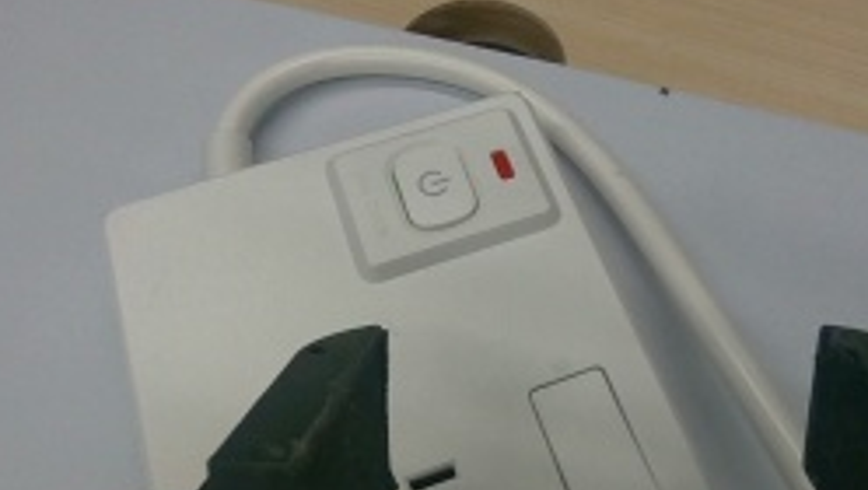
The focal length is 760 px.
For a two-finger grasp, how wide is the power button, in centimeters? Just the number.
1.3
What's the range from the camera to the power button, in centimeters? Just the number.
14.3
